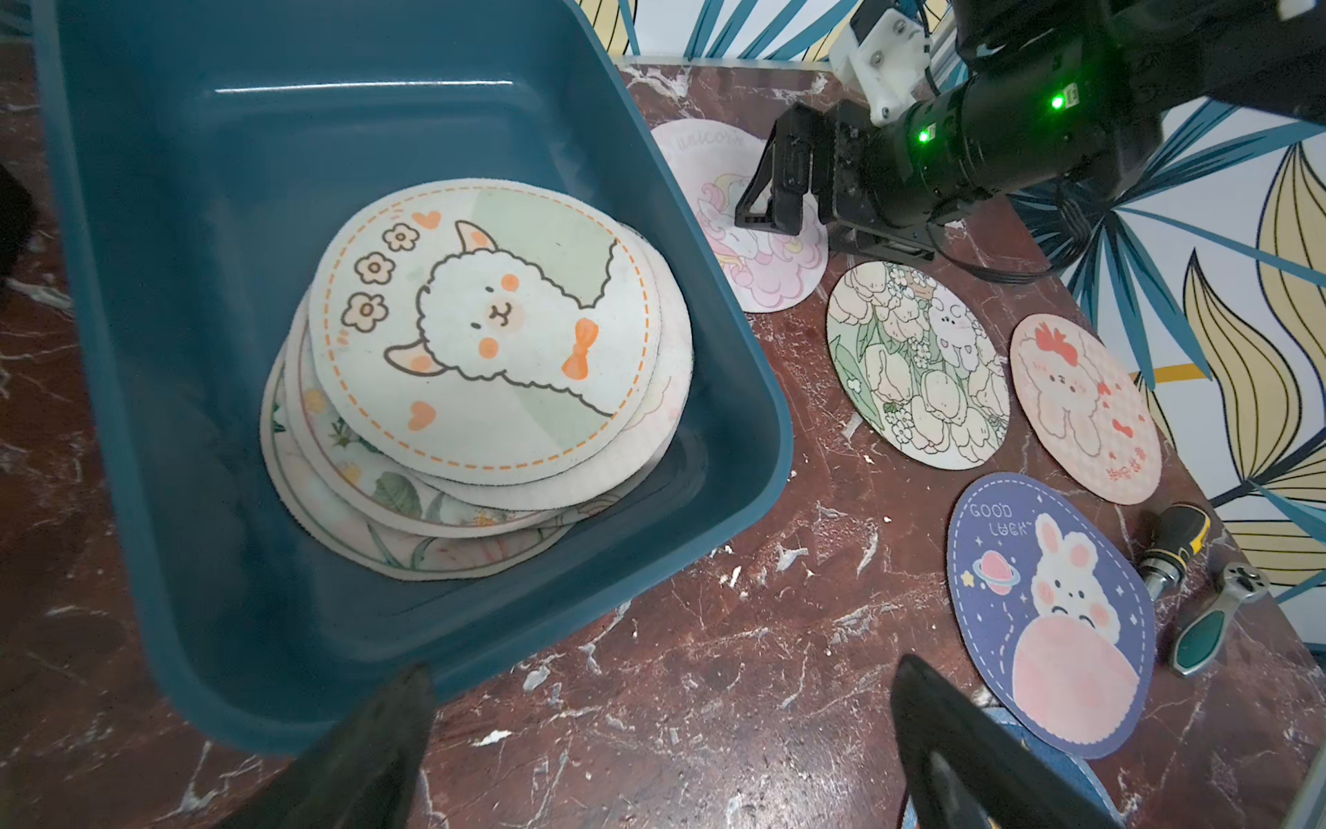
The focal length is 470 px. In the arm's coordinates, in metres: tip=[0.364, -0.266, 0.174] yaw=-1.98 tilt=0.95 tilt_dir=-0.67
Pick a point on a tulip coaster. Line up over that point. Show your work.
Tulip coaster: at (918, 367)
Going straight down, the gripper lands at: (556, 656)
Error right in the image: about 0.275 m
Error up in the image: about 0.198 m
Image right, in the arm's axes = (cos(yaw), sin(yaw)) = (cos(-1.98), sin(-1.98)) = (-0.398, -0.917)
Image up, in the arm's axes = (-sin(yaw), cos(yaw)) = (0.917, -0.398)
Move = error right * image right + error up * image up = 0.275 * (-0.398, -0.917) + 0.198 * (0.917, -0.398) = (0.072, -0.331) m
New position = tip + move = (0.364, -0.266) + (0.072, -0.331) = (0.436, -0.597) m
Distance to move = sqrt(0.072^2 + (-0.331)^2) = 0.339 m
Lined up before the move (within 0.02 m)? 0.339 >= 0.02, so no
